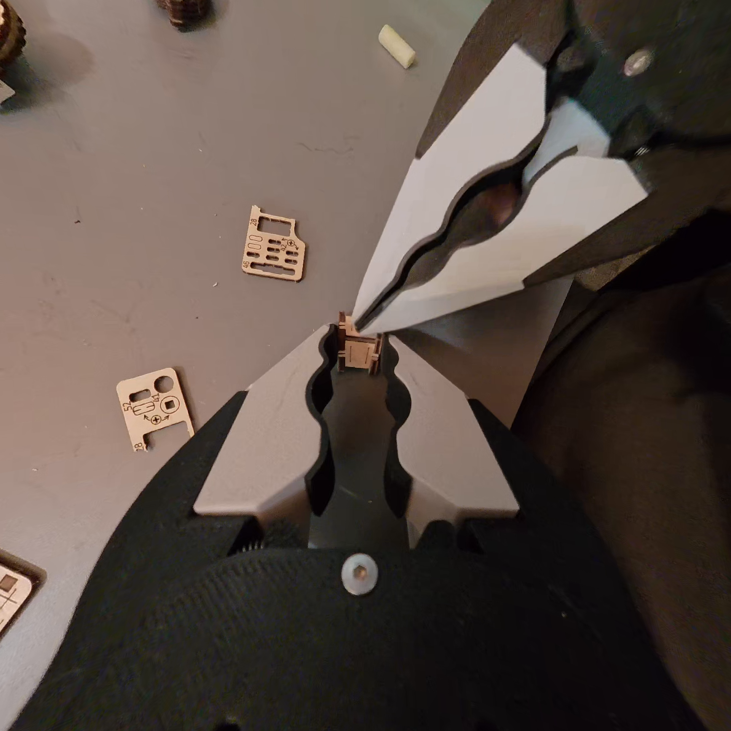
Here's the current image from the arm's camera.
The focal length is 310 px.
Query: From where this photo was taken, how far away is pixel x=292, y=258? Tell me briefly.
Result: It's roughly 15.3 cm from the lens.
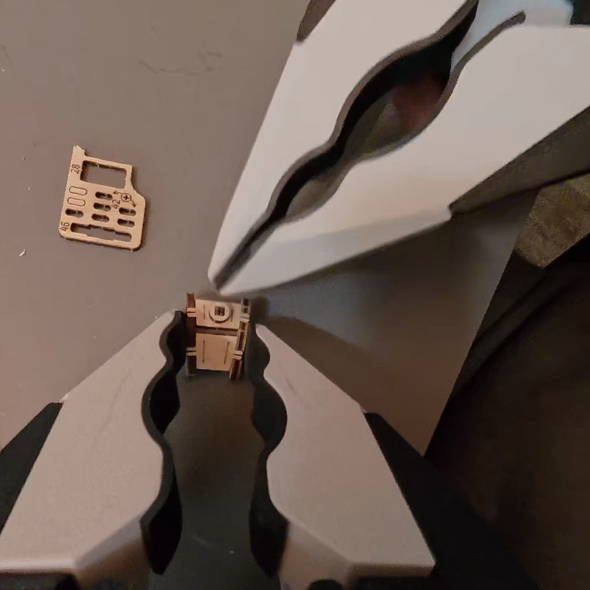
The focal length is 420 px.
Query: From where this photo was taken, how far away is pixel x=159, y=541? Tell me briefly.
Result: It's roughly 6.2 cm from the lens.
